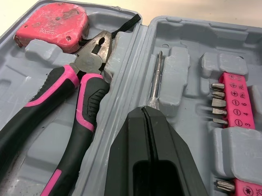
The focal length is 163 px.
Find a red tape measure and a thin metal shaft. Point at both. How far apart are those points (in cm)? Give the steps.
Red tape measure: at (53, 24), depth ≈ 15.6 cm
Thin metal shaft: at (155, 81), depth ≈ 12.3 cm
Gap in the image plane ≈ 11.1 cm
Depth gap = 15.6 − 12.3 = 3.3 cm
Straight-line distance = √(gap in the image plane² + depth gap²) = √(11.1² + 3.3²) = 11.6 cm
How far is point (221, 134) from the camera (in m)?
0.102
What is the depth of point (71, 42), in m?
0.147
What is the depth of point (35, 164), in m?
0.097
